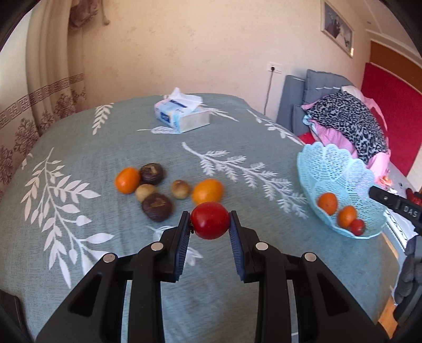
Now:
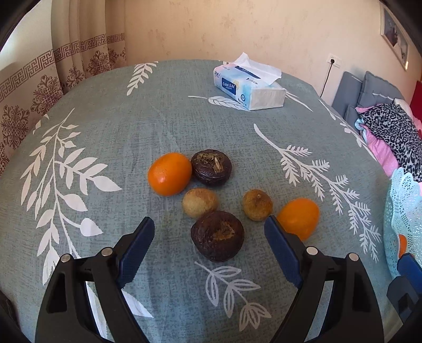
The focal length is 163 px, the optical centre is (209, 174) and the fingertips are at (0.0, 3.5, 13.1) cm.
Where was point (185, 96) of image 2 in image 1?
[135, 130]
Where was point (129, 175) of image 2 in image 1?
[104, 187]
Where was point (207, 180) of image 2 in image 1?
[149, 180]
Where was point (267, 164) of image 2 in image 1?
[190, 166]
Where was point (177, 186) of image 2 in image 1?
[132, 186]
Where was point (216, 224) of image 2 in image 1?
[153, 199]
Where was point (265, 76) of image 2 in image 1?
[191, 104]
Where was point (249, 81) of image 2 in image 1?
[178, 111]
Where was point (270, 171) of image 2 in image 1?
[192, 170]
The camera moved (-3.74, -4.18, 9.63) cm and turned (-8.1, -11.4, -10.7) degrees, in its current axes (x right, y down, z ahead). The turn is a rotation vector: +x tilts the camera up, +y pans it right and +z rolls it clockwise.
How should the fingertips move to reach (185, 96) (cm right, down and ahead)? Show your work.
Match in image 1: (135, 130)
Lens distortion: too large to triangulate
Estimated depth ≈ 26.7 cm
Right of the camera ≈ -4.3 cm
Down from the camera ≈ -14.0 cm
From the fingertips = (right, down, depth) - fingertips = (-4.3, -14.0, 26.7) - (0.0, 3.5, 13.1) = (-4.3, -17.5, 13.6) cm
Between the fingers? no
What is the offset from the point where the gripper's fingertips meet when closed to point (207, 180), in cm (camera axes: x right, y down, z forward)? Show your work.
Match in image 1: (149, 180)
Lens distortion: small
With the camera's turn undone = (149, 180) rotated by (8.1, 11.4, 10.7) degrees = (185, 149)
Parallax in y = 149 - 180 = -31 px
Pixels from centre = 149 - 174 = -25 px
Depth = (focal length · move down - pixels from centre · move ahead) / parallax = (163 · (-4.18) - (-25) · 9.63) / (-31) = (-681.34 - (-240.75)) / (-31) = -440.59 / (-31) = 14.2 cm
Right of the camera = (x - centre x) · depth / focal length = (207 - 209) · 14.2 / 163 = -0.2 cm
Down from the camera = (y - centre y) · depth / focal length = (180 - 174) · 14.2 / 163 = 0.5 cm
From the fingertips = (right, down, depth) - fingertips = (-0.2, 0.5, 14.2) - (0.0, 3.5, 13.1) = (-0.2, -3.0, 1.1) cm
Between the fingers? no
